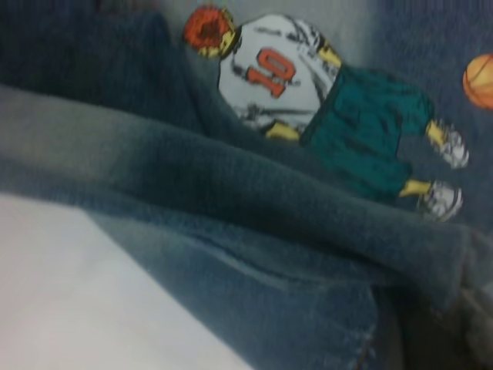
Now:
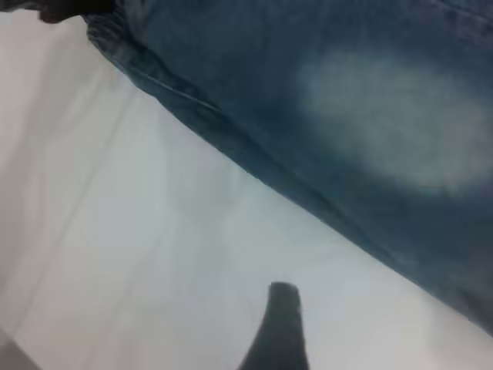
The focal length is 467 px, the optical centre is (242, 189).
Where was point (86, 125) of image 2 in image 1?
out of view
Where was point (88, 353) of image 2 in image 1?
out of view
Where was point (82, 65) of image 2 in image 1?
out of view
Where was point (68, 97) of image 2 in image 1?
out of view
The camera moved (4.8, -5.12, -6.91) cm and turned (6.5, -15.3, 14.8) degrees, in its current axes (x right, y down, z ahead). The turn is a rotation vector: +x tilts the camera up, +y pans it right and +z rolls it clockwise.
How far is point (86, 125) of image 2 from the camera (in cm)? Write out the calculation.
In image 1: out of view, so can't triangulate
Depth by eye ≈ 46.2 cm
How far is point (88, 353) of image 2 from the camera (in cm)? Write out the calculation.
In image 1: out of view, so can't triangulate
Depth by eye ≈ 43.3 cm
